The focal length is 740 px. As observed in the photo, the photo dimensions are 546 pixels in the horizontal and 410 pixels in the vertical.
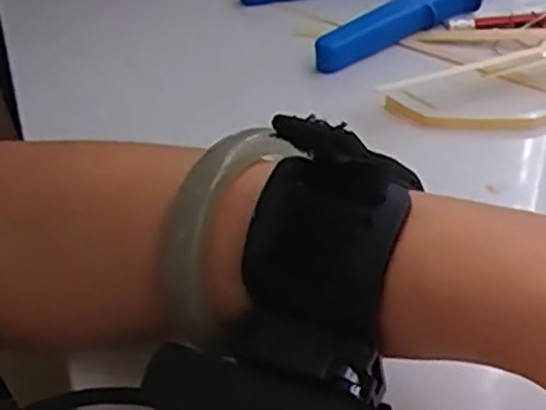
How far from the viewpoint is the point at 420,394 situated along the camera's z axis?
7.95 inches

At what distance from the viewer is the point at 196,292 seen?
7.91 inches

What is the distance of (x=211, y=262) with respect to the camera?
194 mm

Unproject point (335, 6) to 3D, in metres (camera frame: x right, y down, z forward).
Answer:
(0.040, -0.120, 0.462)

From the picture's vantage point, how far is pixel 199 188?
0.20m

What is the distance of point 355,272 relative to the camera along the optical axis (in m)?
0.18

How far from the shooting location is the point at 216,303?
199 mm

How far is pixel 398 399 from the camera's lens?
199mm

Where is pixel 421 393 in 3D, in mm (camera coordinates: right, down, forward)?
(42, 53, 202)

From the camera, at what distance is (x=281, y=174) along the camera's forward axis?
0.19 m

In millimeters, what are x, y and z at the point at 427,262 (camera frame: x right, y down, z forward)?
(34, 13, 161)

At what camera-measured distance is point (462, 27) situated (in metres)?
0.40
